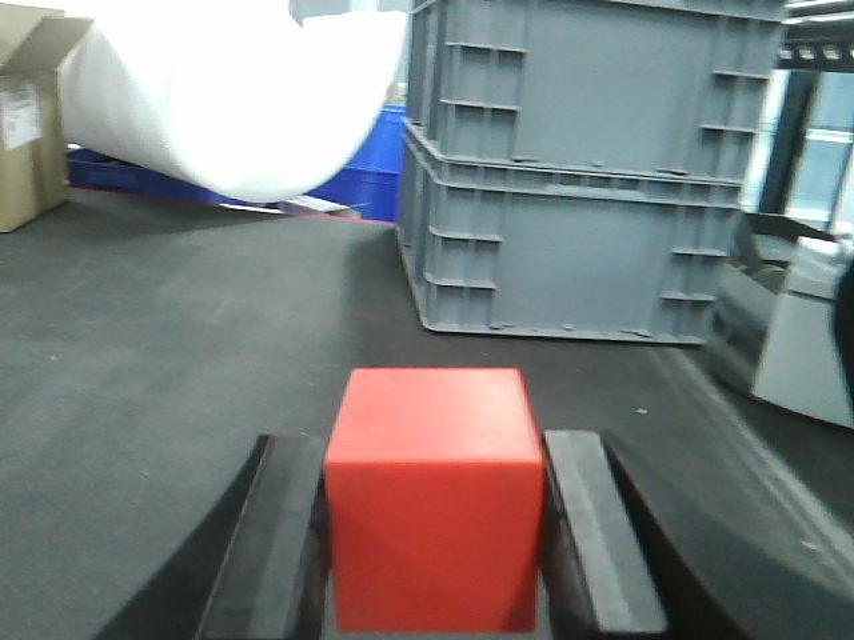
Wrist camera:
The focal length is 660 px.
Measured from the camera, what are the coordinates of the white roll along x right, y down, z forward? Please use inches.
(-14.0, -13.4, 46.5)
